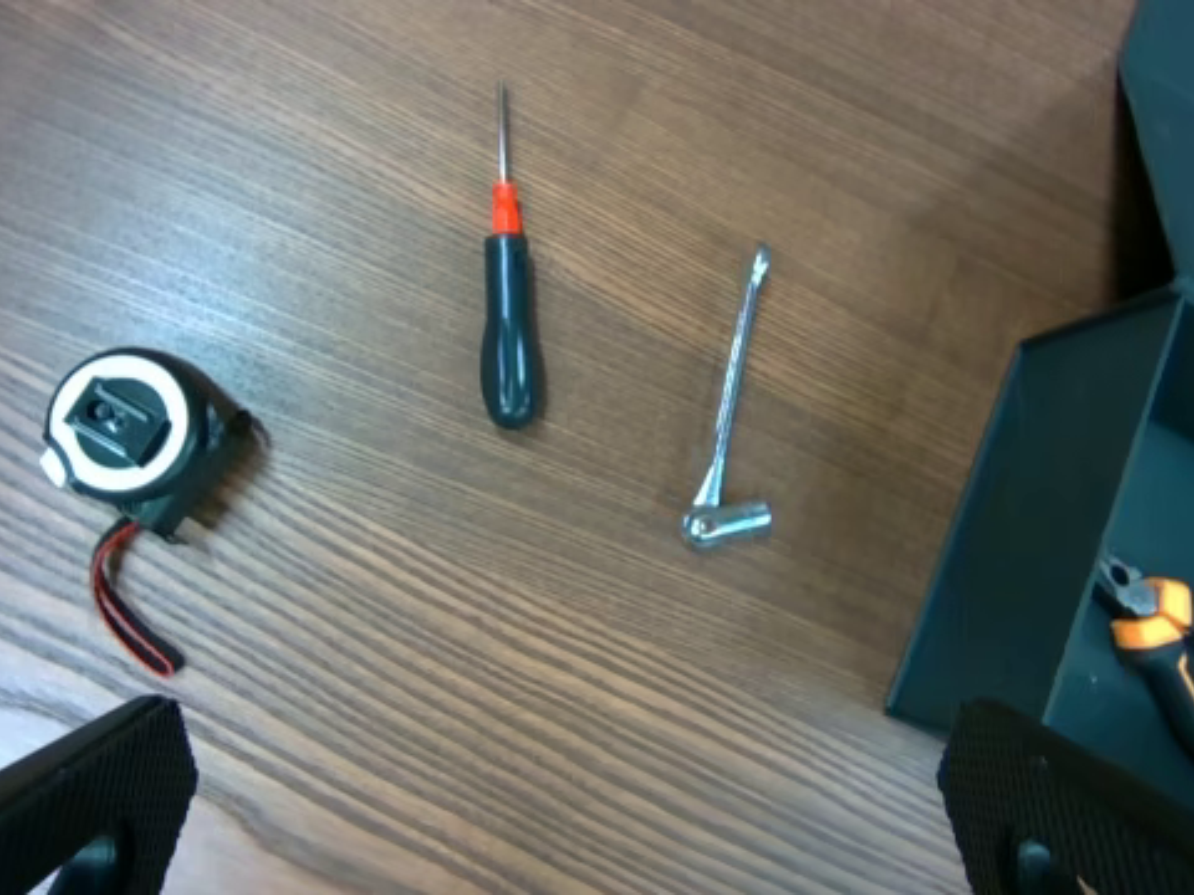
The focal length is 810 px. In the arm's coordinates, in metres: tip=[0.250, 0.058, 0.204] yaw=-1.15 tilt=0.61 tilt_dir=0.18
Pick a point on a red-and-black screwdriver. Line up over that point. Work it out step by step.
Red-and-black screwdriver: at (508, 371)
Where the gripper would land: (476, 612)
Error right in the image ≈ 0.009 m
Error up in the image ≈ 0.090 m
Image right, in the arm's axes = (cos(yaw), sin(yaw)) = (cos(-1.15), sin(-1.15)) = (0.408, -0.913)
Image up, in the arm's axes = (-sin(yaw), cos(yaw)) = (0.913, 0.408)
Move = error right × image right + error up × image up = 0.009 × (0.408, -0.913) + 0.090 × (0.913, 0.408) = (0.086, 0.029) m
Target = tip + move = (0.250, 0.058) + (0.086, 0.029) = (0.336, 0.087) m
Length of the move = √(0.086² + 0.029²) = 0.091 m
Lined up before moving (within 0.02 m)? 0.091 ≥ 0.02, so no
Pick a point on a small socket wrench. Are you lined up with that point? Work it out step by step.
Small socket wrench: at (717, 523)
Where the gripper would land: (476, 612)
Error right in the image ≈ 0.093 m
Error up in the image ≈ 0.035 m
Image right, in the arm's axes = (cos(yaw), sin(yaw)) = (cos(-1.15), sin(-1.15)) = (0.408, -0.913)
Image up, in the arm's axes = (-sin(yaw), cos(yaw)) = (0.913, 0.408)
Move = error right × image right + error up × image up = 0.093 × (0.408, -0.913) + 0.035 × (0.913, 0.408) = (0.070, -0.071) m
Target = tip + move = (0.250, 0.058) + (0.070, -0.071) = (0.320, -0.013) m
Length of the move = √(0.070² + (-0.071)²) = 0.100 m
Lined up (within 0.02 m)? 0.100 ≥ 0.02, so no
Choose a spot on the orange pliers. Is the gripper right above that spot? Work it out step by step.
Orange pliers: at (1155, 625)
Where the gripper would land: (476, 612)
Error right in the image ≈ 0.284 m
Error up in the image ≈ -0.007 m
Image right, in the arm's axes = (cos(yaw), sin(yaw)) = (cos(-1.15), sin(-1.15)) = (0.408, -0.913)
Image up, in the arm's axes = (-sin(yaw), cos(yaw)) = (0.913, 0.408)
Move = error right × image right + error up × image up = 0.284 × (0.408, -0.913) + (-0.007) × (0.913, 0.408) = (0.109, -0.262) m
Target = tip + move = (0.250, 0.058) + (0.109, -0.262) = (0.359, -0.204) m
Length of the move = √(0.109² + (-0.262)²) = 0.284 m
Lined up (within 0.02 m)? 0.284 ≥ 0.02, so no
